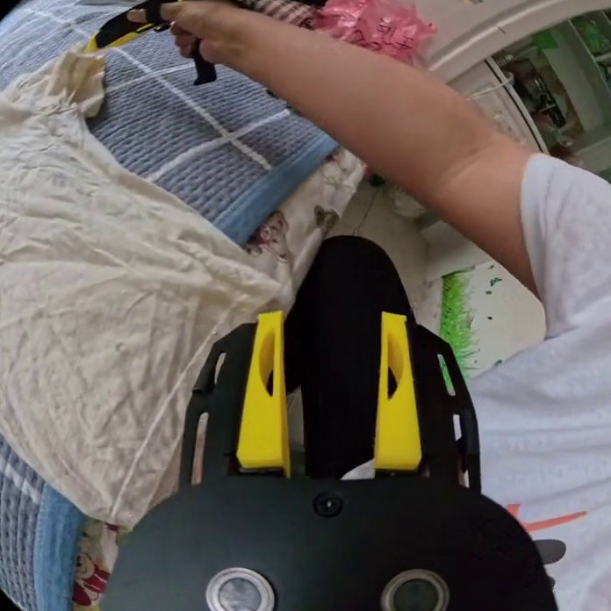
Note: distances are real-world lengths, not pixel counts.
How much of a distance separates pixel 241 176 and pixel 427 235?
1620 mm

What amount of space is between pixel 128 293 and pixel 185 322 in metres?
0.048

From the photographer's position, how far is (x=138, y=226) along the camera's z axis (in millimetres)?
166

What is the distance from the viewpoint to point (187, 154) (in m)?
0.216

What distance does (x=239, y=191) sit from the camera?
9.42 inches

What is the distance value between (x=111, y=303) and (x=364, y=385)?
251 millimetres

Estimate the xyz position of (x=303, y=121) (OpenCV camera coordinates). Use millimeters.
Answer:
(-11, -302, 344)

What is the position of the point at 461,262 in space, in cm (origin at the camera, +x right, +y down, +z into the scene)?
(92.4, -27.1, 127.5)

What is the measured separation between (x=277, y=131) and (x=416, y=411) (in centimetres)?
37.4

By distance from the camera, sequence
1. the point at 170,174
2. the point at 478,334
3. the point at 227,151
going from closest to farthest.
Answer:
the point at 170,174 < the point at 227,151 < the point at 478,334

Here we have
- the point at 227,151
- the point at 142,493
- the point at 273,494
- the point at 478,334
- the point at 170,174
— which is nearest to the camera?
the point at 273,494

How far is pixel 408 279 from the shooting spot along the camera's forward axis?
1.315m

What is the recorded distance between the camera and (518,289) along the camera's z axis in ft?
2.919

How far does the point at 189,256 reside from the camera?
18.5cm

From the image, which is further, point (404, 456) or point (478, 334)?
point (478, 334)

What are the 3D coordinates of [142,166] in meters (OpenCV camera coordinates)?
(-0.157, -0.131, 0.186)

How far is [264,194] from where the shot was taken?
25.9cm

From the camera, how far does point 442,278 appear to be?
1314 millimetres

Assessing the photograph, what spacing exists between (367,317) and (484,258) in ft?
4.288

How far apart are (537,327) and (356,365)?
101.0 centimetres

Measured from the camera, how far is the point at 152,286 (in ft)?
0.535

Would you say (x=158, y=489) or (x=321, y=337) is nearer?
(x=158, y=489)

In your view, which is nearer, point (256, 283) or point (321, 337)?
point (256, 283)
